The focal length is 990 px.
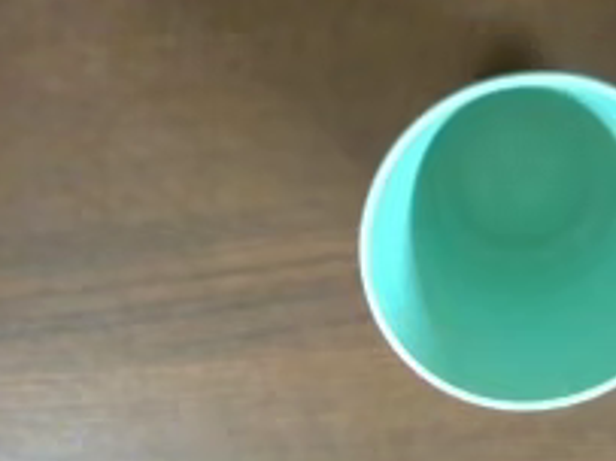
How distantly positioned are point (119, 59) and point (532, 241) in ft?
0.451

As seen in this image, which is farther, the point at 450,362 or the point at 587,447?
the point at 587,447

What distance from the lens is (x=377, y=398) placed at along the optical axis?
1.053 feet

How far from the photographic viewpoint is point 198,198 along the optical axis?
317 mm

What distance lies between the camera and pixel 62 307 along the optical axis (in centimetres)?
33.4

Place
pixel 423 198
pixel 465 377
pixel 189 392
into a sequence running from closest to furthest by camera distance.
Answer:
pixel 465 377 → pixel 423 198 → pixel 189 392

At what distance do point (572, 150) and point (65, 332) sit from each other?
6.79 inches

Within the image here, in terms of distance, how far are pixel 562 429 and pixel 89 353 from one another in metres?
0.155

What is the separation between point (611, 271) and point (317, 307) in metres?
0.099

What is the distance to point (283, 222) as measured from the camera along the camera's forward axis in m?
0.313

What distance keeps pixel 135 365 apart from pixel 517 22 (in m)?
0.164

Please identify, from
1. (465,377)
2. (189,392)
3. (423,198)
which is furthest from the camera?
(189,392)

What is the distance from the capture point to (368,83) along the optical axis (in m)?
0.298

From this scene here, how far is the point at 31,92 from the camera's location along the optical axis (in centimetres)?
31.9

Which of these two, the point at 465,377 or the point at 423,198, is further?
the point at 423,198

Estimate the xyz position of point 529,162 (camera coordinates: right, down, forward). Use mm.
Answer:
(67, -21, 293)

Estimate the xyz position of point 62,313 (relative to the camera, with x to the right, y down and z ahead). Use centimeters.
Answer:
(-7.7, 2.6, 33.5)

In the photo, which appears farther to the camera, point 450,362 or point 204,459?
point 204,459

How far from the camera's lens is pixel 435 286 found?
0.860 ft

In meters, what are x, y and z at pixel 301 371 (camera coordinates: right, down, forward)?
(-0.001, 0.045, 0.324)

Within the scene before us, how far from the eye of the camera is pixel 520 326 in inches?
10.15

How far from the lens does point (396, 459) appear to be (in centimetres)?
32.5
